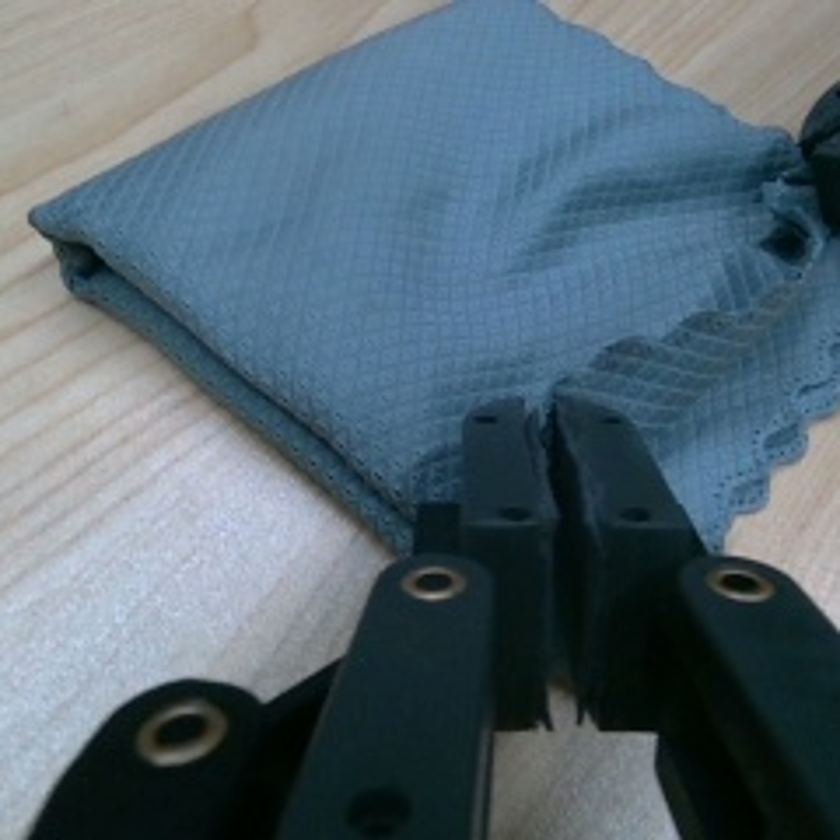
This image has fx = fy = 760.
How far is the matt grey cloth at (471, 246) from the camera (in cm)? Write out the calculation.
True span ≈ 11.1 cm
Edges: (271, 88), (766, 479)
Span in the image = √((766 - 271)² + (479 - 88)²) = 631 px
Depth = focal length · true span / span in the image = 760 · 11.1 / 631 = 13.4 cm
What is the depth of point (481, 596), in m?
0.067
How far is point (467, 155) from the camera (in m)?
0.142
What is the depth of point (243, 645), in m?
0.103
